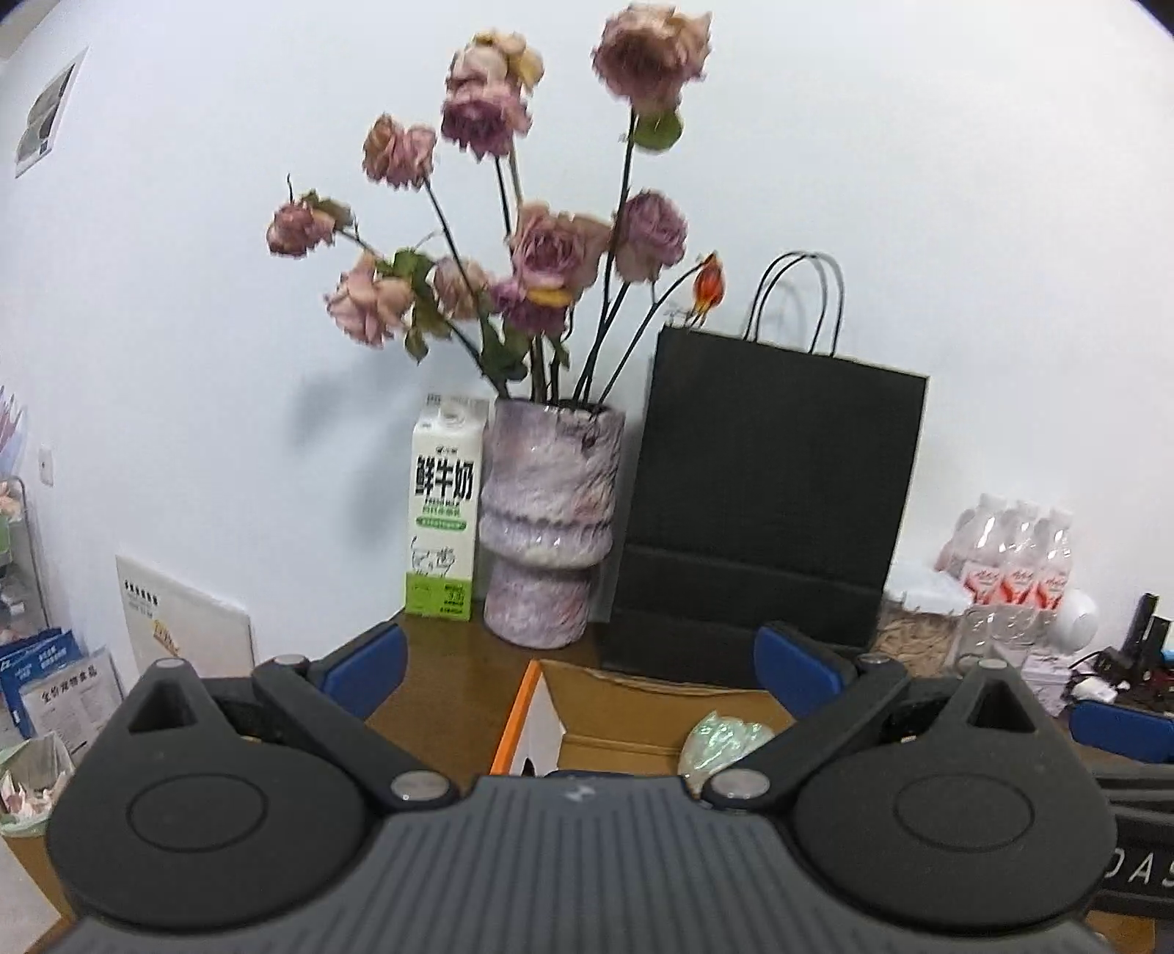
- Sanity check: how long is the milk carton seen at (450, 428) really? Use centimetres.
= 23.2
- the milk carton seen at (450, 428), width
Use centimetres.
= 7.0
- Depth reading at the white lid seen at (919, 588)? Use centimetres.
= 47.0
